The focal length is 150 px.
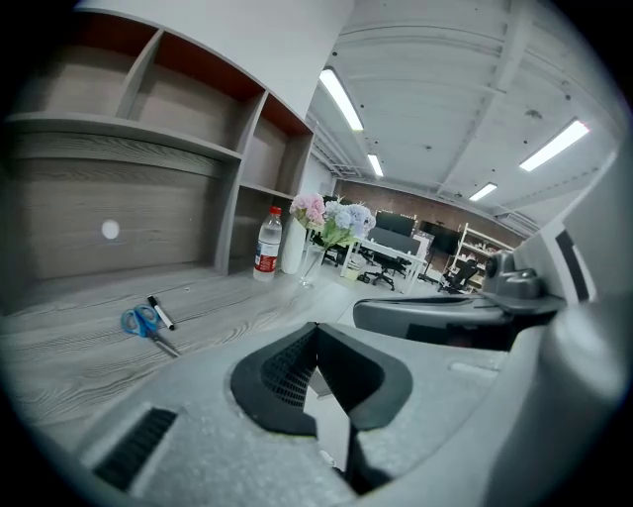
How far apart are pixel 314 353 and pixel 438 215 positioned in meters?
5.745

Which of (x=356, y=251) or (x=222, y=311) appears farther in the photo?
(x=356, y=251)

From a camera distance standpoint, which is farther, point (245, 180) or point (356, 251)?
point (356, 251)

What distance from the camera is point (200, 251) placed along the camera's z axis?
42.3 cm

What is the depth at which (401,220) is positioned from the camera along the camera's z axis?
85.24 inches

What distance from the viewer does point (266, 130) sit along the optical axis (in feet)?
1.484

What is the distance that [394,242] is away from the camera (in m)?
2.182

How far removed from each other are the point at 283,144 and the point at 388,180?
17.150 ft

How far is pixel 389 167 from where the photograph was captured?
3.850 metres

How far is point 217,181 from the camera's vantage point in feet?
1.285

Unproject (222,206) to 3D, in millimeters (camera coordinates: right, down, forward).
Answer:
(-271, -126, 379)

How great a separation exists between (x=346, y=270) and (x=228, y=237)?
2.430 m

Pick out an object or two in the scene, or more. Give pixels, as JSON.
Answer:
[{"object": "water bottle", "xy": [265, 243]}, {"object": "black marker", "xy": [160, 313]}]

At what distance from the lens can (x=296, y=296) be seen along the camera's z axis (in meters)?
0.415

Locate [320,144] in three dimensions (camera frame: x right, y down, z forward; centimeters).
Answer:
(11.8, -287.6, 354.3)

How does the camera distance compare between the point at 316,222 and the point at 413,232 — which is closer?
the point at 316,222

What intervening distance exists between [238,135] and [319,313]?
1.762ft

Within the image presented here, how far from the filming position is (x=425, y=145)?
2205 millimetres
